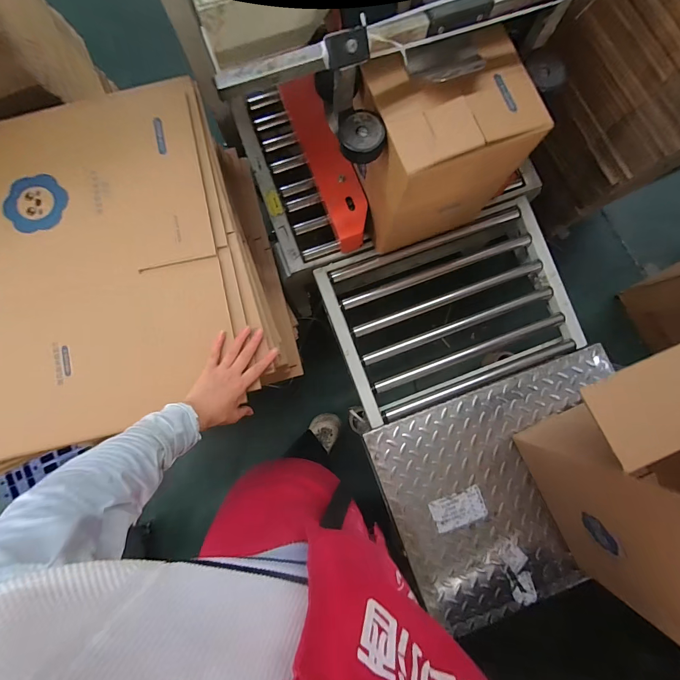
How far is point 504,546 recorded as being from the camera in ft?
2.634

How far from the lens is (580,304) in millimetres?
1529

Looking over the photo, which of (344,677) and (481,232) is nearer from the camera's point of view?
(344,677)

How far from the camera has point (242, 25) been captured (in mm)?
443

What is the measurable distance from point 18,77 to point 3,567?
35.35 inches

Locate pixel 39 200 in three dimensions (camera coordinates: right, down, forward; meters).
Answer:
(-0.542, -0.252, 0.604)

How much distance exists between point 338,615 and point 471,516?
71.7 centimetres

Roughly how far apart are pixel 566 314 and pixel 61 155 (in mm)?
1150

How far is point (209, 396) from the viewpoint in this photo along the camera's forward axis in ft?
1.691

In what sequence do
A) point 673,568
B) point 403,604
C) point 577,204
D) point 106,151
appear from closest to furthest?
point 403,604 < point 673,568 < point 106,151 < point 577,204

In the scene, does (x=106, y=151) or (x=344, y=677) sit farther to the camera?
(x=106, y=151)

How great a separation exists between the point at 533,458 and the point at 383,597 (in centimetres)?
68.3

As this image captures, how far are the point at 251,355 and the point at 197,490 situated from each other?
1018mm

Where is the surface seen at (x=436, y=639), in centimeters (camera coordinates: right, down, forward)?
(7.3, 22.6, 25.3)

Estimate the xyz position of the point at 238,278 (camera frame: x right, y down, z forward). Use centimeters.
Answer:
(-18.2, -11.1, 60.2)

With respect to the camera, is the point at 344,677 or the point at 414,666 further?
the point at 414,666

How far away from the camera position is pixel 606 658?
3.788 ft

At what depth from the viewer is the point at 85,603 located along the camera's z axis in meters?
0.185

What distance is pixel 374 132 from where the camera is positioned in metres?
0.551

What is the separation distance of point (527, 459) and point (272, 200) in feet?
2.980

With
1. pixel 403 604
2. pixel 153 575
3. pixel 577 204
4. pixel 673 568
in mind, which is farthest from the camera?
pixel 577 204

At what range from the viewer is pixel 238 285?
599 millimetres

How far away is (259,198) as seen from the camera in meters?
0.885
